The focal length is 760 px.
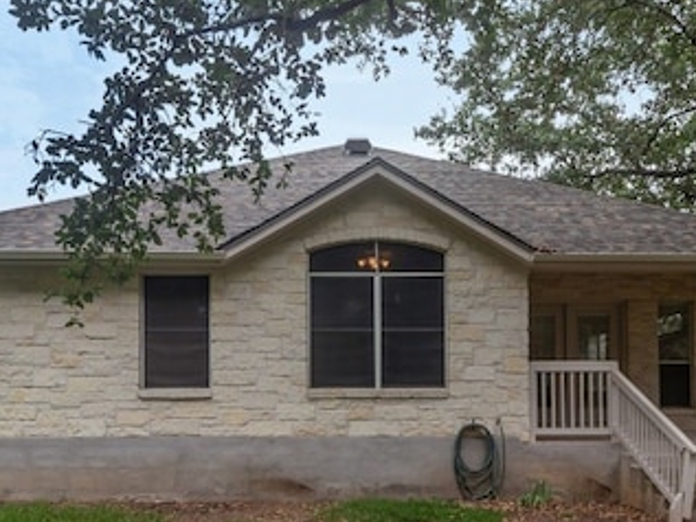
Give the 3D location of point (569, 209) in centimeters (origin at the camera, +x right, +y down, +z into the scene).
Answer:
(351, -81, 1181)

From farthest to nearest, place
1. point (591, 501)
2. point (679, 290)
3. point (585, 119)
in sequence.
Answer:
1. point (585, 119)
2. point (679, 290)
3. point (591, 501)

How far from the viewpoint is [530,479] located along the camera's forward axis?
9908 millimetres

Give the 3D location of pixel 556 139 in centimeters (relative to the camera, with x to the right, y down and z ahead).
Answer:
(409, -237, 1467)

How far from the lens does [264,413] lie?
33.1 feet

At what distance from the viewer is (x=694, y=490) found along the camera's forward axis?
28.5 ft

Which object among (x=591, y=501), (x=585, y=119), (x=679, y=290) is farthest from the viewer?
(x=585, y=119)

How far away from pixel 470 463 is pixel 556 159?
7.62m

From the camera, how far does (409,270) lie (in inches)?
404

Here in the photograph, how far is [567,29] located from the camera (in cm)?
1230

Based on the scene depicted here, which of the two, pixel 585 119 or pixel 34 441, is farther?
pixel 585 119

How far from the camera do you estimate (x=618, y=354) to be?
38.6 feet

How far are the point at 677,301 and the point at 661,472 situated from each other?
3.63 meters

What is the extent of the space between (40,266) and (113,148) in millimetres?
4451

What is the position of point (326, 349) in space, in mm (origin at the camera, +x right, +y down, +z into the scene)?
(-287, 1214, 10236)

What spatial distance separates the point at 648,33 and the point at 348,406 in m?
8.27

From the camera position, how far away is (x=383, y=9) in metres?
8.11

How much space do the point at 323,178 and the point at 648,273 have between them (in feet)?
17.2

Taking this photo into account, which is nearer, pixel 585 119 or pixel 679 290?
pixel 679 290

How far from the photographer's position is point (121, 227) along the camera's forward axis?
6.58m

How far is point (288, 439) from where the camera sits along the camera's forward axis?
32.9 ft

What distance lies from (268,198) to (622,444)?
6323mm
